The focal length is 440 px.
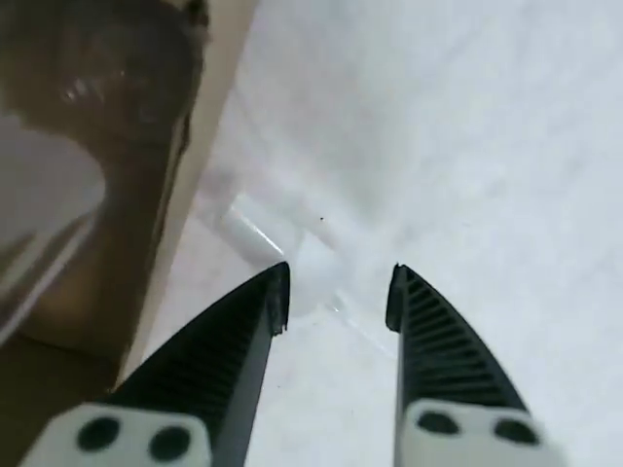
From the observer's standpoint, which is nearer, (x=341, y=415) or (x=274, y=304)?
(x=274, y=304)

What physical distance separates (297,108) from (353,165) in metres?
0.025

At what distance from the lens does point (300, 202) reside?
0.472 ft

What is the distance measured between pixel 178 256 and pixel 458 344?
100 millimetres

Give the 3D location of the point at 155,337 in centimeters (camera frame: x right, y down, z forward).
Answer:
(-6.5, 4.1, 17.5)

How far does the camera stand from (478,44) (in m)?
0.119

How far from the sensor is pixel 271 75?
12.4 cm

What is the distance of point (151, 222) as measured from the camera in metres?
0.149

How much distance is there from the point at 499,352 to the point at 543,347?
16 millimetres

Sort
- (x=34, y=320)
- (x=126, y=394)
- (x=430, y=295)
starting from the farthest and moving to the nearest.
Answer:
(x=34, y=320) → (x=430, y=295) → (x=126, y=394)

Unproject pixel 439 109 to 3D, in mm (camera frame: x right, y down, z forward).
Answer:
(35, -36, 128)

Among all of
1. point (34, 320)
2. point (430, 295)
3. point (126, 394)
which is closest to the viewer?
point (126, 394)

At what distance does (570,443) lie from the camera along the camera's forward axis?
0.192 m

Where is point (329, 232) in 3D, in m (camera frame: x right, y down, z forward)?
(0.003, -0.001, 0.149)

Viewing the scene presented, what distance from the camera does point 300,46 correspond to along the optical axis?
0.120 m

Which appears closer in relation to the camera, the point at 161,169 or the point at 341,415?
the point at 161,169

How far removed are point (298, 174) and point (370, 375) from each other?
0.298 ft

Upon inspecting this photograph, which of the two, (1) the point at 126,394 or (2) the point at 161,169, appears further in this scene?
(2) the point at 161,169

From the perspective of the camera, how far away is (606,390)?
0.177 metres

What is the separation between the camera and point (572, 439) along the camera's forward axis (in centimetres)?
19.1

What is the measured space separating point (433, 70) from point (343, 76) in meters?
0.025

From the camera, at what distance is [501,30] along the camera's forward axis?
11.7cm
